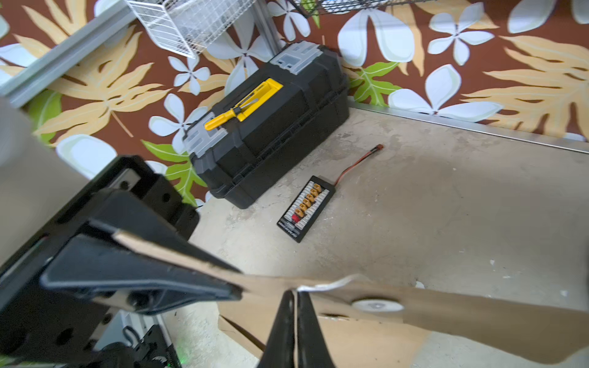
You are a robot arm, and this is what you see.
**From where this photo was taken, how far away is the black toolbox at pixel 270,127?**
17.8 in or so.

**Could you tell me how long the black toolbox at pixel 270,127 is in the real world?**
Around 15.2 in long.

**For this image, determine the depth of the connector board at pixel 306,206.**
About 18.4 in from the camera.

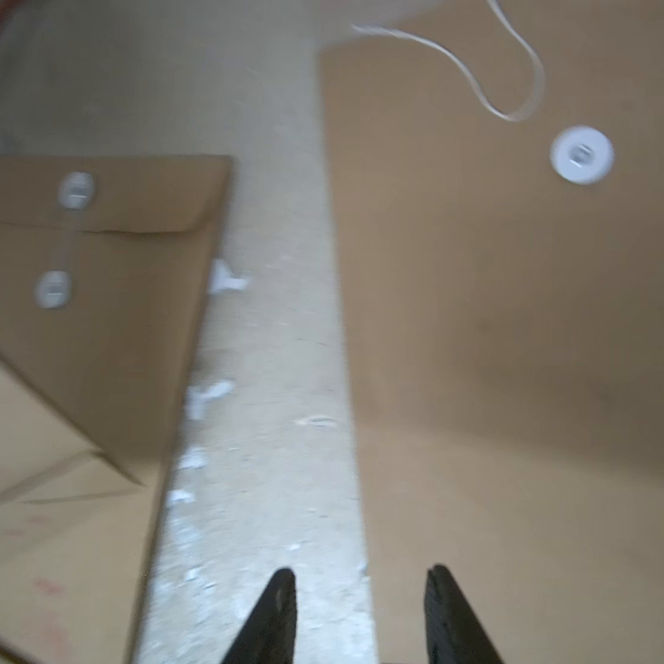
**From where this photo was taken, how far away is the open file bag at pixel 657,375?**
6.6 in or so.

**For this image, determine the depth of the round button at pixel 581,155.**
About 7.3 in from the camera.

